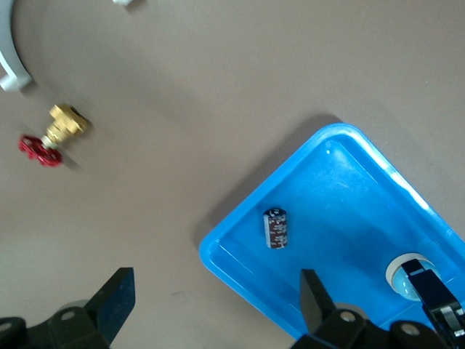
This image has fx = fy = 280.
Q1. As a shutter curtain closes across the frame starting from the right, which is hidden last, the dark cylindrical electrolytic capacitor or the white curved plastic clip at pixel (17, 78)?
A) the dark cylindrical electrolytic capacitor B) the white curved plastic clip
A1. B

Q2. If the image were rotated 180 degrees in its own plane, which side of the dark cylindrical electrolytic capacitor would the white curved plastic clip be on, right or left?
A) left B) right
A2. B

